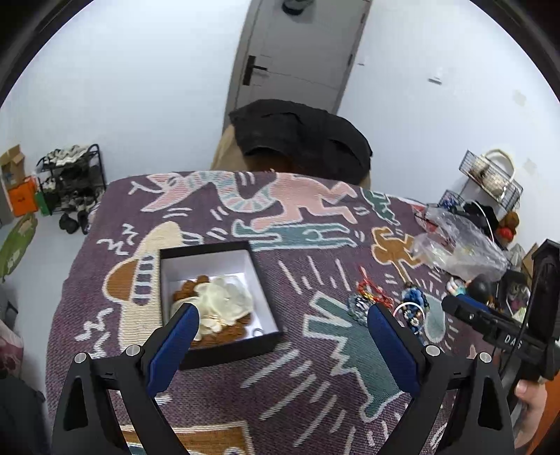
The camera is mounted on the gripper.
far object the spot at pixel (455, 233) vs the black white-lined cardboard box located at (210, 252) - The spot at pixel (455, 233)
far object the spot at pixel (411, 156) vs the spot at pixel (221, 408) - The spot at pixel (411, 156)
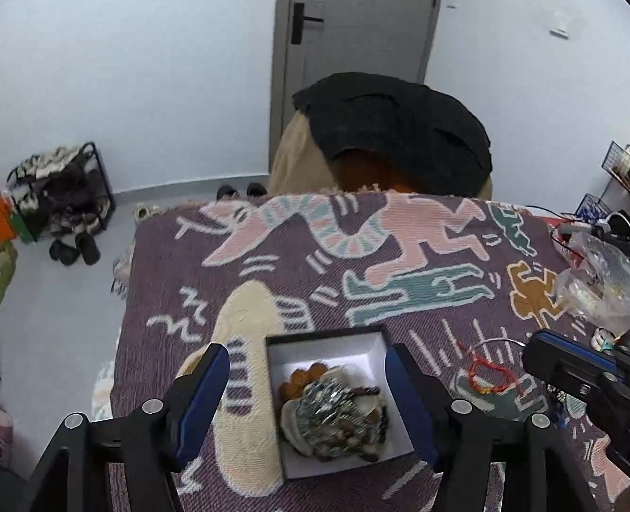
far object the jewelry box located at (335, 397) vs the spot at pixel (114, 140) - The spot at pixel (114, 140)
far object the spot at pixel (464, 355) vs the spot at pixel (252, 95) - The spot at pixel (252, 95)
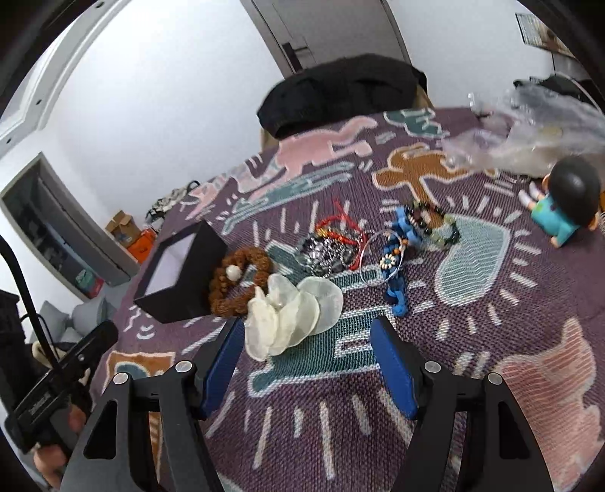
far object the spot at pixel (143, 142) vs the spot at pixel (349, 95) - The spot at pixel (143, 142)
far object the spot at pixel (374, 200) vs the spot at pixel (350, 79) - The spot at pixel (350, 79)
